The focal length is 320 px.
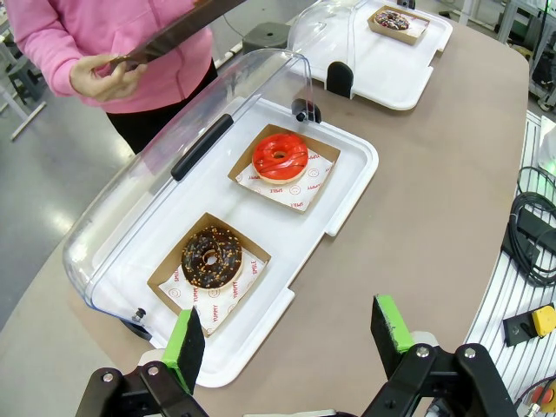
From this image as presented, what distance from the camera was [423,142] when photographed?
1.751 ft

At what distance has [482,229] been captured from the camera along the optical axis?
0.446 meters

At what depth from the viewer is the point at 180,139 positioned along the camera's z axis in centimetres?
33.8

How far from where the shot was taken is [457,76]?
0.610 metres

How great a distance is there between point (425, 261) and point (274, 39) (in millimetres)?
1539

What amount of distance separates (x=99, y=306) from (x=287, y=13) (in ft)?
9.120

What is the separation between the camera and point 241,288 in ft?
1.412

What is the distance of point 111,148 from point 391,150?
191.7 cm

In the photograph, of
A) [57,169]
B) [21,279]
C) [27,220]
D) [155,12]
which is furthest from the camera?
[57,169]

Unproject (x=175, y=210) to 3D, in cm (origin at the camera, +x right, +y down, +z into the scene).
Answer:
(-17.4, -0.3, 51.3)

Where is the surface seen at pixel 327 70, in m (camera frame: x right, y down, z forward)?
(0.101, -0.282, 0.577)

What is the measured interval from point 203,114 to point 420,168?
14.71 inches

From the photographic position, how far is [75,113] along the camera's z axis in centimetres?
214.6

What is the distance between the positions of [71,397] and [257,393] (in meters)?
1.444

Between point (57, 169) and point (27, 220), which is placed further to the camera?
point (57, 169)

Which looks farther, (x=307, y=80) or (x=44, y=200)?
(x=44, y=200)

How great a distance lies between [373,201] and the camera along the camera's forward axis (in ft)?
1.609

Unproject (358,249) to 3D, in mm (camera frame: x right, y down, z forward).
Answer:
(121, 56, 457)

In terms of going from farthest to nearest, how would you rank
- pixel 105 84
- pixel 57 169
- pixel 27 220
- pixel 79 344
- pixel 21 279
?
pixel 57 169, pixel 27 220, pixel 21 279, pixel 79 344, pixel 105 84

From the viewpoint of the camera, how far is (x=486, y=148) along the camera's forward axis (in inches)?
20.30

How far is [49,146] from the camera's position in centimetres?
201.5

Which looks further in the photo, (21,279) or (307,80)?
(21,279)

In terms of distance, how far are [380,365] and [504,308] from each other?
0.357 meters
